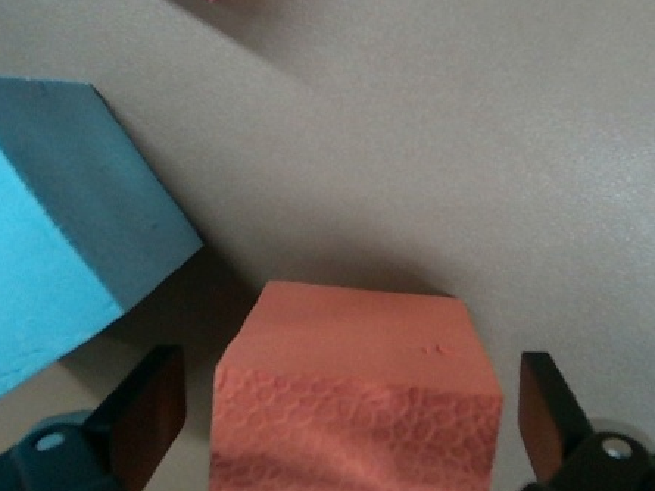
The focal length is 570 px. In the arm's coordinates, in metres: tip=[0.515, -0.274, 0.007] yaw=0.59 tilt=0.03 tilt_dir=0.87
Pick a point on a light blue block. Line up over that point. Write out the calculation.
Light blue block: pixel (18, 247)
Spot straight below the gripper: (353, 380)
Offset right in the image ≈ -0.064 m
Offset up in the image ≈ 0.050 m
Image right, in the arm's axes = (cos(yaw), sin(yaw)) = (cos(0.59), sin(0.59)) = (0.831, 0.556)
Image up, in the arm's axes = (-sin(yaw), cos(yaw)) = (-0.556, 0.831)
Move = offset right × image right + offset up × image up = -0.064 × (0.831, 0.556) + 0.050 × (-0.556, 0.831) = (-0.081, 0.006) m
New position = tip + move = (0.515, -0.274) + (-0.081, 0.006) = (0.434, -0.268) m
Distance to move = √((-0.081)² + 0.006²) = 0.081 m
Lined up before the move (within 0.02 m)? 0.081 ≥ 0.02, so no
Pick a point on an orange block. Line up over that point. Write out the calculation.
Orange block: pixel (355, 402)
Spot straight below the gripper: (353, 380)
Offset right in the image ≈ 0.003 m
Offset up in the image ≈ 0.017 m (measured parallel to the ground, though from here the point appears below the landing spot)
Image right, in the arm's axes = (cos(yaw), sin(yaw)) = (cos(0.59), sin(0.59)) = (0.831, 0.556)
Image up, in the arm's axes = (-sin(yaw), cos(yaw)) = (-0.556, 0.831)
Move = offset right × image right + offset up × image up = 0.003 × (0.831, 0.556) + 0.017 × (-0.556, 0.831) = (-0.007, 0.016) m
New position = tip + move = (0.515, -0.274) + (-0.007, 0.016) = (0.508, -0.258) m
Distance to move = √((-0.007)² + 0.016²) = 0.017 m
Lined up before the move (within 0.02 m)? 0.017 < 0.02, so yes
